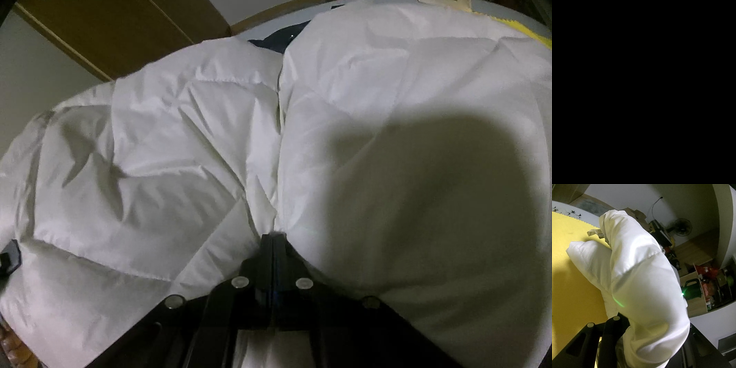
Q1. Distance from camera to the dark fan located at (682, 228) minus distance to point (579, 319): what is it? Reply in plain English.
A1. It's 141.3cm deeper.

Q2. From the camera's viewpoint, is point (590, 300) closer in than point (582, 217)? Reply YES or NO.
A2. YES

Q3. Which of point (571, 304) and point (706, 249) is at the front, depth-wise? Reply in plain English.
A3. Point (571, 304) is closer to the camera.

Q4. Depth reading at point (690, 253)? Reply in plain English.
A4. It's roughly 225.3cm from the lens.

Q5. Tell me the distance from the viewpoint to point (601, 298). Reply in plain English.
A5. 23.1cm or so.

